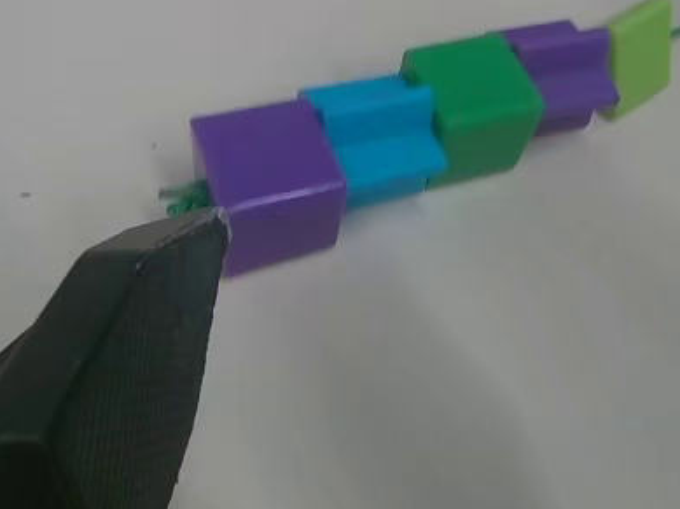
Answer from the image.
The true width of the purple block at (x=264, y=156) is 29 mm.
